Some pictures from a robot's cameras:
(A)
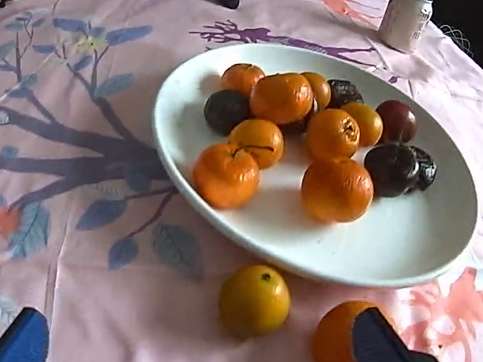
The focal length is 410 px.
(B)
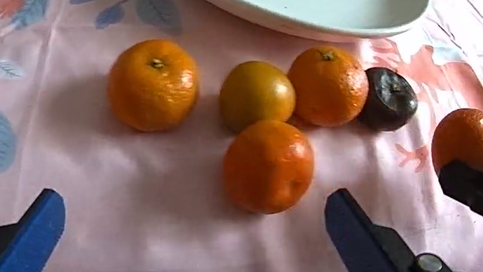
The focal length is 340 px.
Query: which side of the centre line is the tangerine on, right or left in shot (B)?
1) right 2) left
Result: 2
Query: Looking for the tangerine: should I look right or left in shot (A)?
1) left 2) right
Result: 2
